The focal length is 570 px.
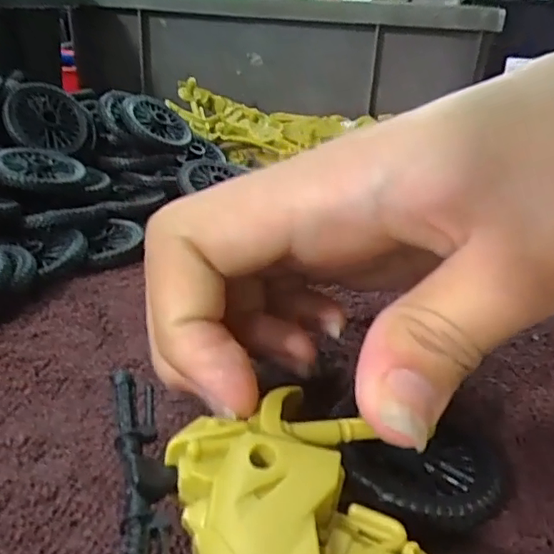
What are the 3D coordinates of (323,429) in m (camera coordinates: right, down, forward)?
(0.009, 0.030, 0.112)

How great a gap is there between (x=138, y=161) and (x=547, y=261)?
0.22 metres

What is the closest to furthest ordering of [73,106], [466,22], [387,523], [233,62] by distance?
[387,523], [73,106], [466,22], [233,62]

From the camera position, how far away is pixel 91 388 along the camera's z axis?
152mm

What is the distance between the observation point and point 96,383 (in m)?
0.15

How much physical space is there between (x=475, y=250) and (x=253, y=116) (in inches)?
11.29

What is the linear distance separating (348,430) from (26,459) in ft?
0.24

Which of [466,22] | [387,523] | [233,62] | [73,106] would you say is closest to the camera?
[387,523]

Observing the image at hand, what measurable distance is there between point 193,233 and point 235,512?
0.179 ft

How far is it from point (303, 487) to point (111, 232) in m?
0.17

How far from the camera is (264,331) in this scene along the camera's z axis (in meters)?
0.15

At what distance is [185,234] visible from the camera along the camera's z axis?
0.386 ft

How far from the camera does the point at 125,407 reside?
4.57 inches

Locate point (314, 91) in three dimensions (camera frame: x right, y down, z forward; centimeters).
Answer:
(3.0, -15.1, 46.1)

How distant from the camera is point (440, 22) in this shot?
402 millimetres

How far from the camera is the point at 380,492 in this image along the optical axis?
0.11 m

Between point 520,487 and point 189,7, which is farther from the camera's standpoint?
point 189,7

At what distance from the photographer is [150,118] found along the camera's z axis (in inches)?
11.51

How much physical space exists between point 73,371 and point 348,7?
35.3 cm

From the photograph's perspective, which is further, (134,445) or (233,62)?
(233,62)

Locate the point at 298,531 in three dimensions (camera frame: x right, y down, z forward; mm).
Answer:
(3, 40, 89)

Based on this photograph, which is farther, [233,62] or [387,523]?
[233,62]

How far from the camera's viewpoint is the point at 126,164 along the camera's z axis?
279 millimetres
